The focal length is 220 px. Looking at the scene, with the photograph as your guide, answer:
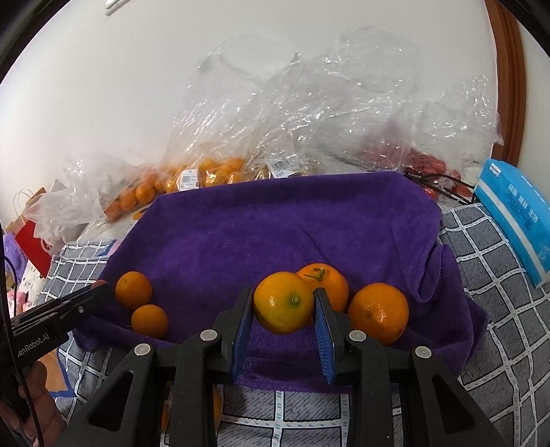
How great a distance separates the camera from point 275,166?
11.52 inches

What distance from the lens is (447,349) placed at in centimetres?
8.0

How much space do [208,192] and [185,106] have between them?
0.159 metres

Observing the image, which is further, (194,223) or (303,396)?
(194,223)

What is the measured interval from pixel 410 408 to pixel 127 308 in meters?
0.227

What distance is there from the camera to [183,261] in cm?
22.6

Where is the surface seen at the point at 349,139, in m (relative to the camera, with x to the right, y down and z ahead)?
(0.088, -0.102, 0.242)

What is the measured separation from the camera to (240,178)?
1.043 feet

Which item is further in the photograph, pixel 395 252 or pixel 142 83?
pixel 142 83

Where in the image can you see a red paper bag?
(34, 240)

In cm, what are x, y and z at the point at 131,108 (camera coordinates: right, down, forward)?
(-31.7, -25.8, 36.5)

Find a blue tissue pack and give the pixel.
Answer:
(520, 215)

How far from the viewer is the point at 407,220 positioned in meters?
0.187

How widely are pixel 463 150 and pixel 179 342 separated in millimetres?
460

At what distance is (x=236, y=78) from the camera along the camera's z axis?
0.269 metres

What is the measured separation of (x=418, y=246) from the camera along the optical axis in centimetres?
15.5

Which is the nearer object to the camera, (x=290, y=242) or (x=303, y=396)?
(x=303, y=396)

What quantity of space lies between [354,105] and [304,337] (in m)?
0.236

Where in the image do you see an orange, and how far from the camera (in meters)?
[283,302], 0.097 meters

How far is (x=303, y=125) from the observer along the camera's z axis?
0.257 metres
